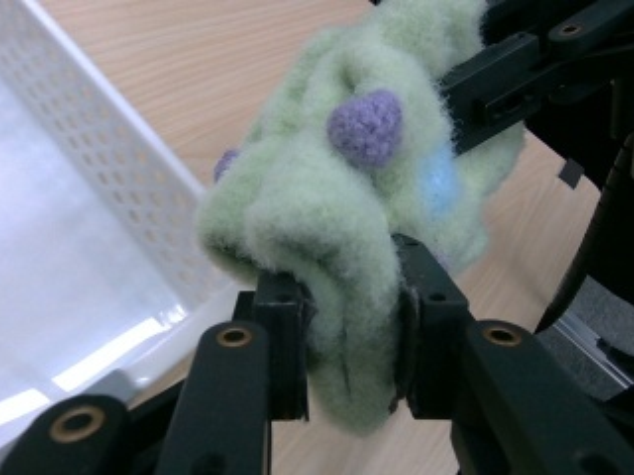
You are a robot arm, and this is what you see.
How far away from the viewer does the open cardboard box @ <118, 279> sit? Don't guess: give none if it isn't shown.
none
Give the 3D distance separating the spot at pixel <264, 331> and the green fleece @ <353, 287>. Don't guess: give none if it isn't shown.
20 millimeters
